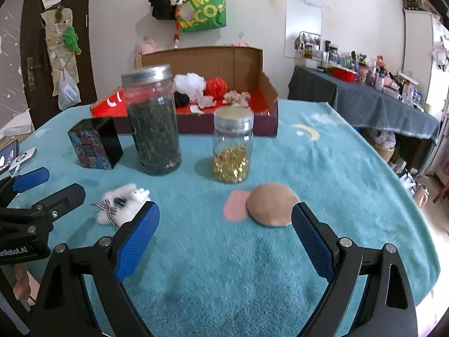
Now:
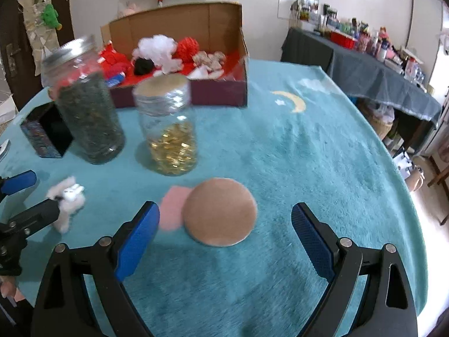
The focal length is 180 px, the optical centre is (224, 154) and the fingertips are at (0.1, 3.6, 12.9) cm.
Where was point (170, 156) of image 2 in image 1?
[231, 168]
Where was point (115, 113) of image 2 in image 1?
[178, 134]
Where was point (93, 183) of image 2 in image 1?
[157, 189]
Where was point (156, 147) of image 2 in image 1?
[220, 161]
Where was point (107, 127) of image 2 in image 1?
[172, 143]
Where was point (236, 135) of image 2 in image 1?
[273, 156]
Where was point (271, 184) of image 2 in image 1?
[305, 187]
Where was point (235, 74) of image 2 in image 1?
[270, 110]
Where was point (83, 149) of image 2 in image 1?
[144, 161]
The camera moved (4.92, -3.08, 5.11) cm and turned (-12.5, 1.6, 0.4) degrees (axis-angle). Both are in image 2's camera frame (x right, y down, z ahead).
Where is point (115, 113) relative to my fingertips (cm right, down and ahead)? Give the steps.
In image 1: (178, 134)
Lens distortion: too large to triangulate
Depth: about 16.3 cm
Right of the camera: about -11.6 cm
Down from the camera: about -4.4 cm
From the fingertips = (right, down, depth) - fingertips = (-11.6, -4.4, 16.3) - (0.1, 3.6, 12.9) = (-11.7, -8.0, 3.4) cm
Would the fingertips close on that exact spot? no
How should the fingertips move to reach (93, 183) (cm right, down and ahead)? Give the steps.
In image 1: (157, 189)
Lens distortion: too large to triangulate
Depth: about 14.5 cm
Right of the camera: about -13.2 cm
Down from the camera: about 2.9 cm
From the fingertips = (right, down, depth) - fingertips = (-13.2, 2.9, 14.5) - (0.1, 3.6, 12.9) = (-13.3, -0.7, 1.6) cm
Would the fingertips close on that exact spot? no
